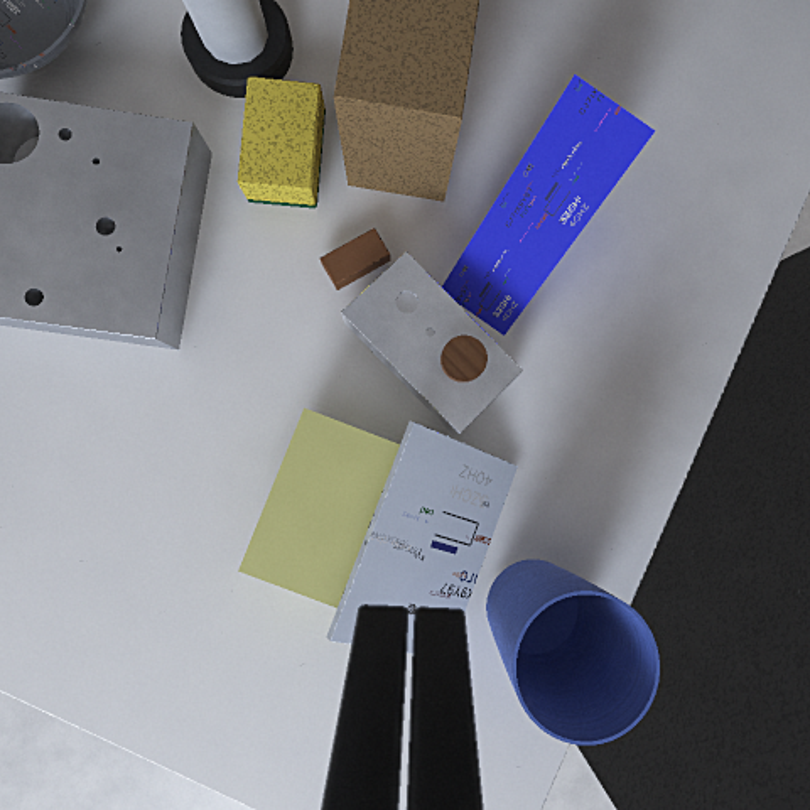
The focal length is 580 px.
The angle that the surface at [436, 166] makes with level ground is 90 degrees.
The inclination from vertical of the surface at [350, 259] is 90 degrees.
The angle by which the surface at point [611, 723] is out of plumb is 1 degree.
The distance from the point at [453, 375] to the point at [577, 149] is 0.19 m.
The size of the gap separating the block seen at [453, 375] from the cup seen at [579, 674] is 0.12 m.
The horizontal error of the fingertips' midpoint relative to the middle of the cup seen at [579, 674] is 0.15 m.
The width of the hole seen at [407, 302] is 0.02 m.
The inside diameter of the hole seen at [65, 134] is 0.01 m.
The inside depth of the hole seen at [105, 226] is 0.02 m.
